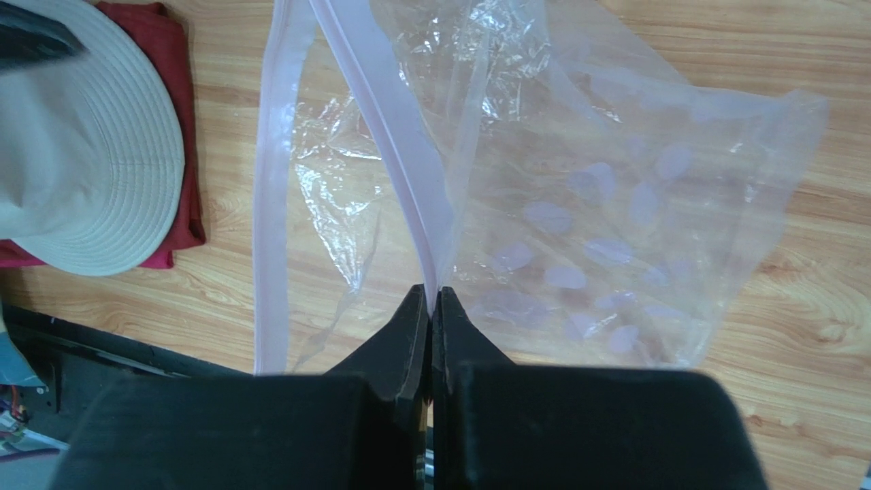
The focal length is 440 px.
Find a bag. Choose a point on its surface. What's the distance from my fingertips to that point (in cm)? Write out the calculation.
Where the fingertips would meet: at (428, 294), depth ≈ 14.9 cm
Bag: at (582, 191), depth ≈ 32.3 cm
Ahead = object depth − fingertip depth = 32.3 − 14.9 = 17.4 cm
Right of the fingertips ≈ 11.3 cm
Down from the fingertips ≈ -5.5 cm
Straight-line distance = √(ahead² + right² + down²) = √(17.4² + 11.3² + (-5.5)²) = 21.5 cm
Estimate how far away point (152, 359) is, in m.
0.474
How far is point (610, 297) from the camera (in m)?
0.333
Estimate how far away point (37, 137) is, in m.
0.315
